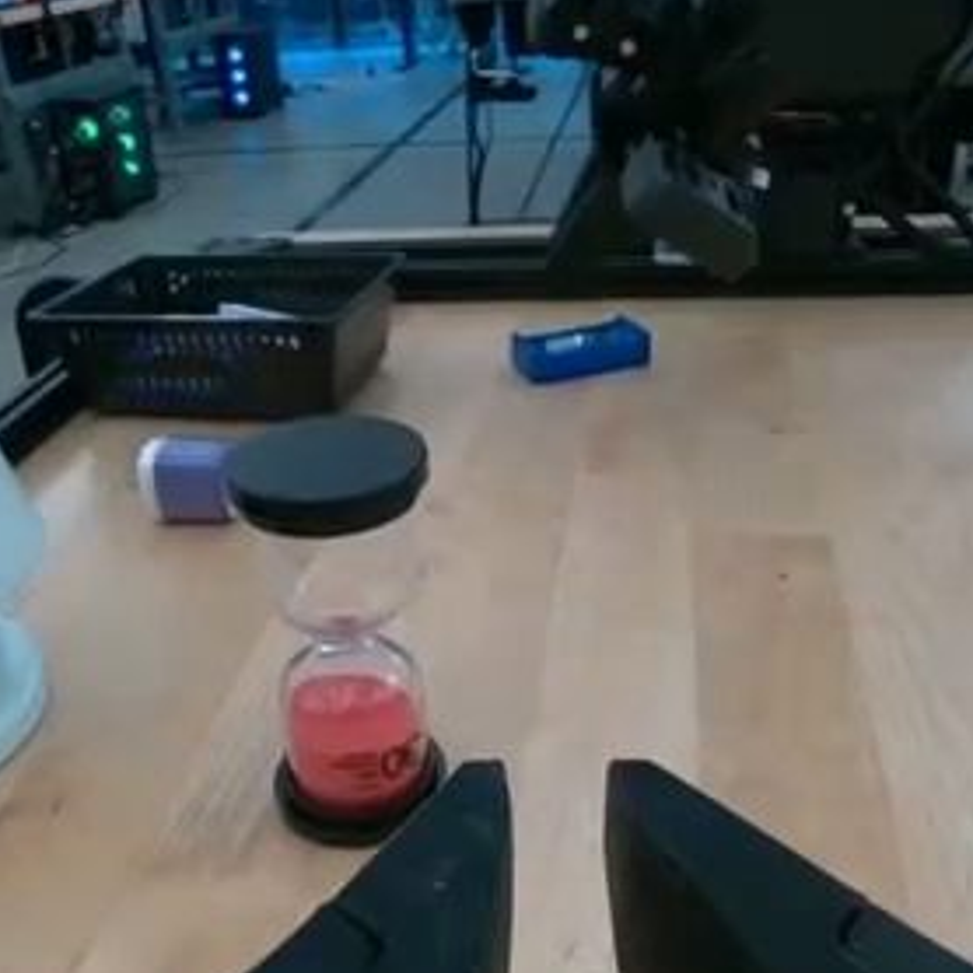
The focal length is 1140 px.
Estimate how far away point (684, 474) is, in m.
0.449
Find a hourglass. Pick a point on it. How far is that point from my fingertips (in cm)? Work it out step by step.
Where the fingertips would meet: at (548, 799), depth ≈ 11.0 cm
Hourglass: at (330, 477), depth ≈ 24.2 cm
Forward = object depth - fingertip depth = 24.2 - 11.0 = 13.2 cm
Right of the fingertips ≈ -3.4 cm
Down from the fingertips ≈ -4.5 cm
Distance = √(forward² + right² + down²) = √(13.2² + (-3.4)² + (-4.5)²) = 14.4 cm
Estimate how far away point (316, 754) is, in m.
0.279
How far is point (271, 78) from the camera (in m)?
4.373
